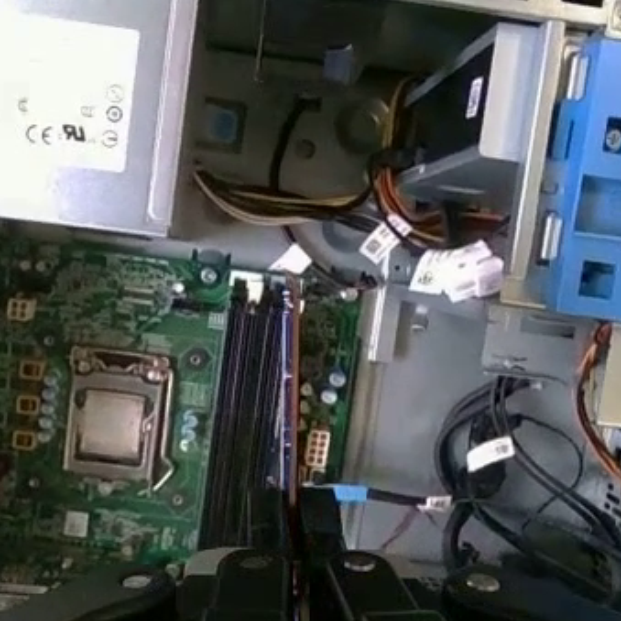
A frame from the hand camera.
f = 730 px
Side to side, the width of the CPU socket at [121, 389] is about 4.8 cm.
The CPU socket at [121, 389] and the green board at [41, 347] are 4.7 cm apart.
